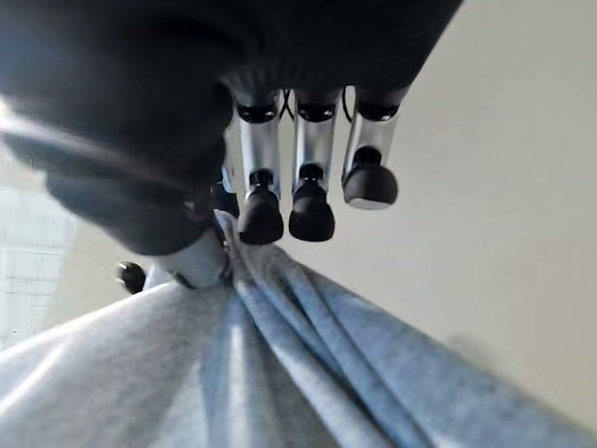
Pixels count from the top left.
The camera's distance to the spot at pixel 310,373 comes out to 3 in.
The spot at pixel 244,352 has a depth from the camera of 4 in.
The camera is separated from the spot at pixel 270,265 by 5 in.
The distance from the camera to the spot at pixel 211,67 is 2 in.
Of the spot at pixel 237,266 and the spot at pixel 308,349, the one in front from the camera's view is the spot at pixel 308,349.
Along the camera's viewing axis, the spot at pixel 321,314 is 4 in out.
